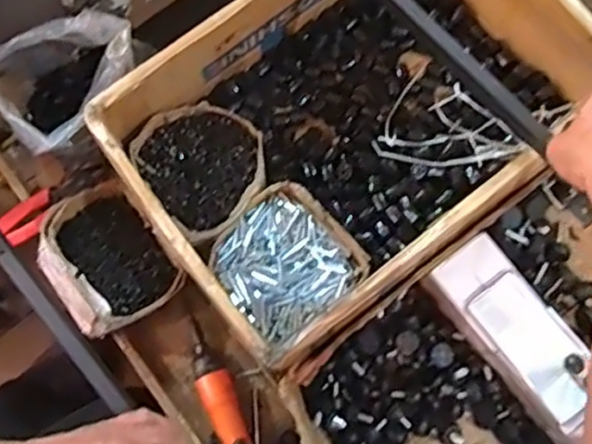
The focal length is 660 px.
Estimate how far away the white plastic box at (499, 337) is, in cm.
73.7
